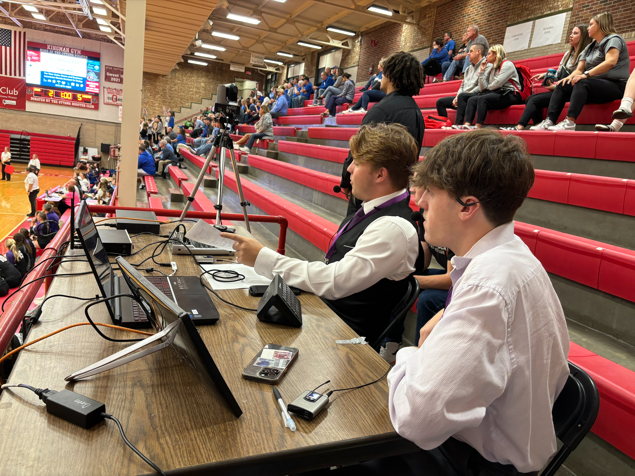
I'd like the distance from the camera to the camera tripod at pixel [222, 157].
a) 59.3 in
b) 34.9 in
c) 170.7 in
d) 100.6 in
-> d
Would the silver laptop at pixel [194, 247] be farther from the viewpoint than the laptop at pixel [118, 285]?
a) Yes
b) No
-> a
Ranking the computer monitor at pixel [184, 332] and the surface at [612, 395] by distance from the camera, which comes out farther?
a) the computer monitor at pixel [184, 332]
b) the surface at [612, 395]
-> b
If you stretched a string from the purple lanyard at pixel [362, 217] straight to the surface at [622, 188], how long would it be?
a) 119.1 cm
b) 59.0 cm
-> a
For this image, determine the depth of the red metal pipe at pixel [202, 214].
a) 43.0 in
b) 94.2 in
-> b
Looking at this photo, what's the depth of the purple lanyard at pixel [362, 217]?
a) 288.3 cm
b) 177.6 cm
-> b
